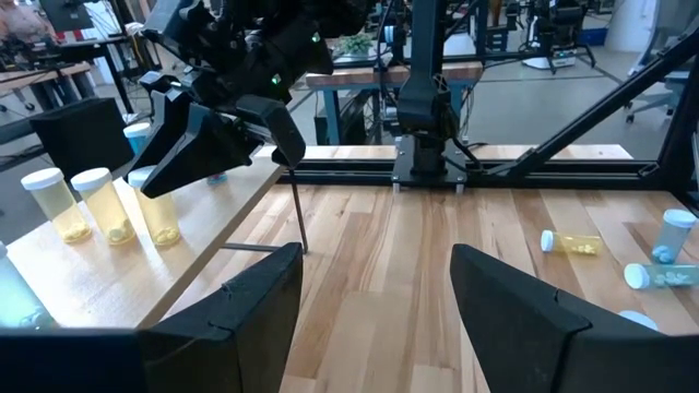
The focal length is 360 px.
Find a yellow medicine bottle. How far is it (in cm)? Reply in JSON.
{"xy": [91, 181], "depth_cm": 27.0}
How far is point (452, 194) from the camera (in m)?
0.586
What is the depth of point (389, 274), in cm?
43.9
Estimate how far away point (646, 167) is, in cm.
54.1
